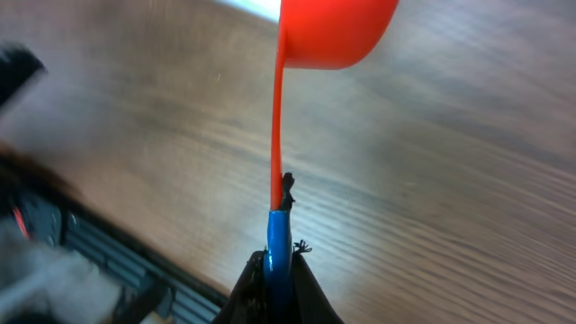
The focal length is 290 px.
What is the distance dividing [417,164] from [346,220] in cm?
8.0

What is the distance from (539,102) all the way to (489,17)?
0.069m

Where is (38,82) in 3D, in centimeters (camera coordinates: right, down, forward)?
(-30.2, -9.6, 35.3)

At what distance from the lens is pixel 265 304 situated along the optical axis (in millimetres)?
65

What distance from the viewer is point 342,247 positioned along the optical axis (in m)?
0.282

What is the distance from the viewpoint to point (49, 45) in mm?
330

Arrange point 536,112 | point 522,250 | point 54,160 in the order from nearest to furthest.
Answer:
point 536,112 → point 522,250 → point 54,160

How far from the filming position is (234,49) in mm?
262

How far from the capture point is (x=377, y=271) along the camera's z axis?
276 millimetres

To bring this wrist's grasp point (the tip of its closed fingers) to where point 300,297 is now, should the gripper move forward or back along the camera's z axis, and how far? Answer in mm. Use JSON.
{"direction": "back", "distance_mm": 30}

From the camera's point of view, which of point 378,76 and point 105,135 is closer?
point 378,76

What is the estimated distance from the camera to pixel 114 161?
34.7 cm

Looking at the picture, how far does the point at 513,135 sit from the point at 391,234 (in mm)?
122

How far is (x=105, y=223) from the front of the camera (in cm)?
37.6

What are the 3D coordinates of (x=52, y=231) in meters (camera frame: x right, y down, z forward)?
(-0.307, 0.094, 0.381)

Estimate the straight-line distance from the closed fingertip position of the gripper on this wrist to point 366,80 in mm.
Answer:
184

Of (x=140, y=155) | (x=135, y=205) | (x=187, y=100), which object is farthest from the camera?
(x=135, y=205)

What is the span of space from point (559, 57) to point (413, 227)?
158mm

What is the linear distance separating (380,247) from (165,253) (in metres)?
0.257

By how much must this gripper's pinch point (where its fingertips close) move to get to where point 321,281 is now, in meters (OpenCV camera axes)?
(0.038, 0.089, 0.205)

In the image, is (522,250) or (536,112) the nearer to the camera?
(536,112)

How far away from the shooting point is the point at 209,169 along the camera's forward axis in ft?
1.005

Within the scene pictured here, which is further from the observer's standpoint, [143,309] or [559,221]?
[143,309]

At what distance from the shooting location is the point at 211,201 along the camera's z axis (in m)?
0.317

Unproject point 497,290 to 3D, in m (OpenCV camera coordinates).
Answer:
(0.180, 0.110, 0.246)

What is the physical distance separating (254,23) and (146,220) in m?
0.262

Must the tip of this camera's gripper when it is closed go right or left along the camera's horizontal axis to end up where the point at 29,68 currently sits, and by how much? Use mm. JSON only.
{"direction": "left", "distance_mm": 119}
